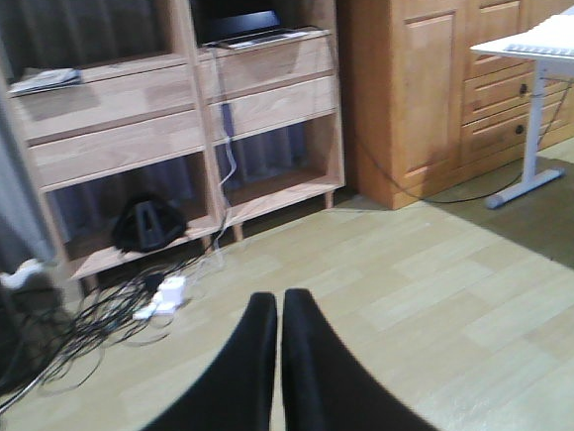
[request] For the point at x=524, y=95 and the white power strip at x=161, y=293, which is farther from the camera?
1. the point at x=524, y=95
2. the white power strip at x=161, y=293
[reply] 1
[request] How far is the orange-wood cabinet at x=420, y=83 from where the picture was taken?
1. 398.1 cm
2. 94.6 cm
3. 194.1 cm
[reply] 3
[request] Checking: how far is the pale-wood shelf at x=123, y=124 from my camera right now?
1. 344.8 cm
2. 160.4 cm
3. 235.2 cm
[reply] 2
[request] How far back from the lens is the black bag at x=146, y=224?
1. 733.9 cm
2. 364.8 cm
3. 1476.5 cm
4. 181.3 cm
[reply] 4
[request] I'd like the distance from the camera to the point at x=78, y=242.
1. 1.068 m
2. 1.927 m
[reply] 2
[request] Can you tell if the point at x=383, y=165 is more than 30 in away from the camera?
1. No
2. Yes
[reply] 2
